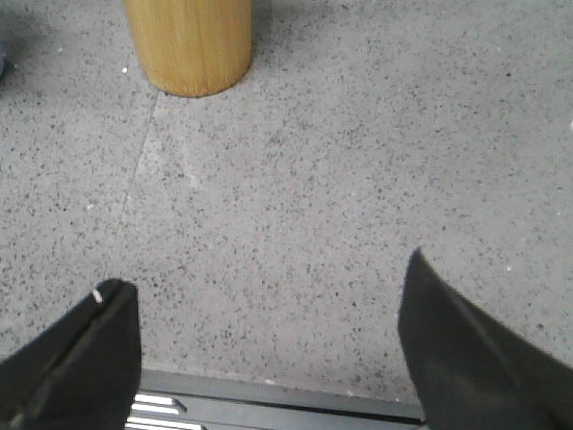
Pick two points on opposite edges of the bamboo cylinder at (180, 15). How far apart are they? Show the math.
Actual span ≈ 7.4 cm
Edges: (127, 15), (251, 15)
Apparent span = 251 - 127 = 124 px
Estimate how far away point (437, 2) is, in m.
0.40
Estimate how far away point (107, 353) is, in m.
0.10
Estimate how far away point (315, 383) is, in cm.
25.2
